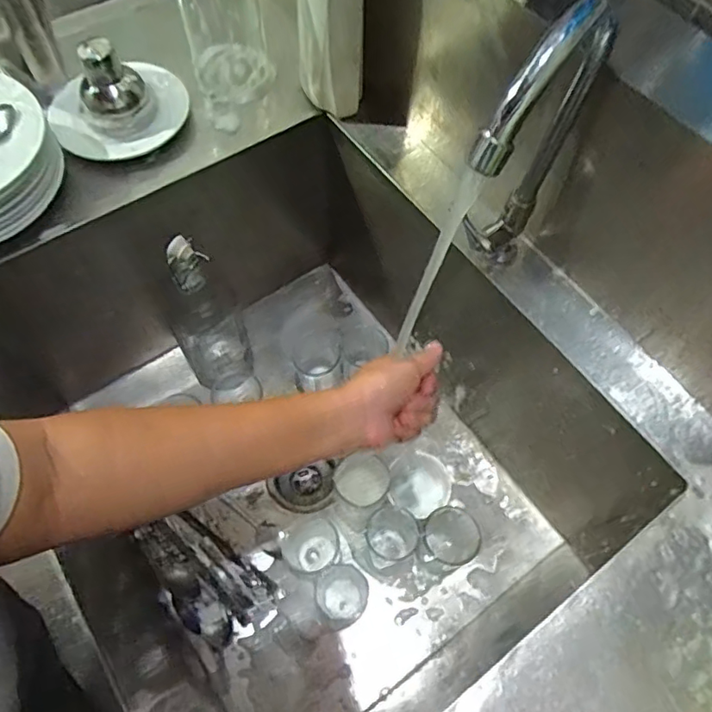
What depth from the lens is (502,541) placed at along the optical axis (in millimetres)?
748

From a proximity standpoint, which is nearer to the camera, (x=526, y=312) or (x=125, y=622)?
(x=526, y=312)

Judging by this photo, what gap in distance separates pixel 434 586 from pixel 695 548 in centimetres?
35.2

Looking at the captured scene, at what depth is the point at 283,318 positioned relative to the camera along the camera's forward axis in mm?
928

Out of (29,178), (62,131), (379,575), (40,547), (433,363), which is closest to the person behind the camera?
(40,547)

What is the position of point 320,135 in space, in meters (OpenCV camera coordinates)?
(-0.045, -0.276, 0.698)

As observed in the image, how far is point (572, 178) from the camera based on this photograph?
0.517 meters

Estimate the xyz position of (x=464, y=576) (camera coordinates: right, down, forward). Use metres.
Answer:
(0.142, 0.289, 0.731)

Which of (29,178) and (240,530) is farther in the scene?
(240,530)

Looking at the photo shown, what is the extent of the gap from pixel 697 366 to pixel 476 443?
34.0 centimetres

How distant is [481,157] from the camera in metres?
0.318

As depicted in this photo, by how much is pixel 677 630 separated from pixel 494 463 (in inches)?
14.79

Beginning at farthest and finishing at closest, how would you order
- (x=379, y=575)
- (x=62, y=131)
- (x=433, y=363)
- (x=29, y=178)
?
(x=379, y=575), (x=62, y=131), (x=29, y=178), (x=433, y=363)

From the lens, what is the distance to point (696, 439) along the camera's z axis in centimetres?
50.2

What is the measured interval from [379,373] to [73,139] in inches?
18.50

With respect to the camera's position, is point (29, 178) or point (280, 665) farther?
point (280, 665)

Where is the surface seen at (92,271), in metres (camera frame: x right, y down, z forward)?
(-0.330, -0.105, 0.697)

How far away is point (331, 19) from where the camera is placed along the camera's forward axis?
0.595 m

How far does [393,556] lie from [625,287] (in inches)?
17.01

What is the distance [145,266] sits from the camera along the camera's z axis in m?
0.717

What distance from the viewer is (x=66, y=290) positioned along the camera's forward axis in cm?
70.7

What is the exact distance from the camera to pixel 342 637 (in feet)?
2.294

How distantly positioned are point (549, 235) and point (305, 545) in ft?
1.588
